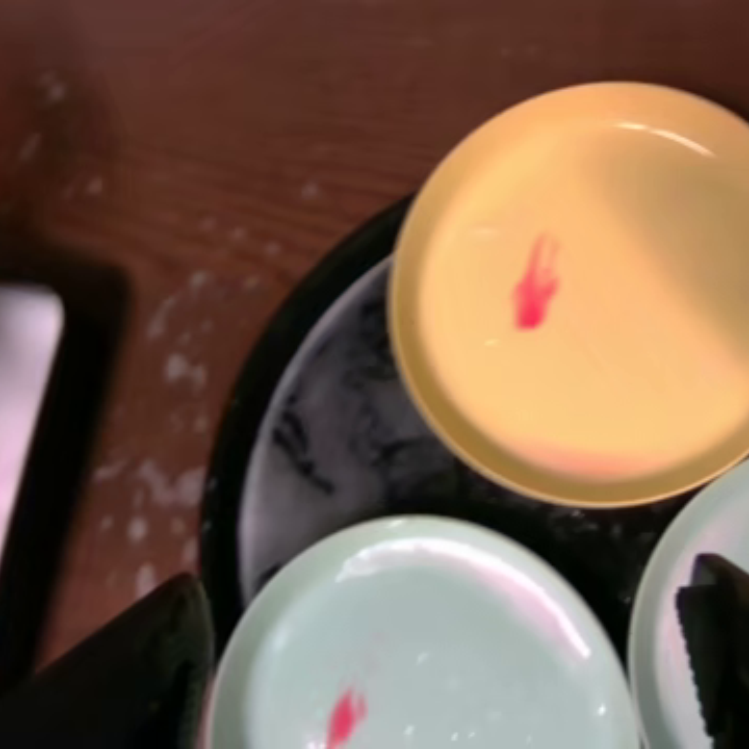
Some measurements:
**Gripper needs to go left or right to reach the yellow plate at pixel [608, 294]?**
right

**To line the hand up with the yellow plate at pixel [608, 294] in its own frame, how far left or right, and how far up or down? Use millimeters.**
right by 80 millimeters / down by 24 millimeters

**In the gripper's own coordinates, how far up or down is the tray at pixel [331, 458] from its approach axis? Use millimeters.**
down by 112 millimeters

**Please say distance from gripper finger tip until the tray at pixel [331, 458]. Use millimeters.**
255 millimeters

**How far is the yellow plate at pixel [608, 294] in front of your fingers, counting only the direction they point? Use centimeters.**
22.3 centimeters

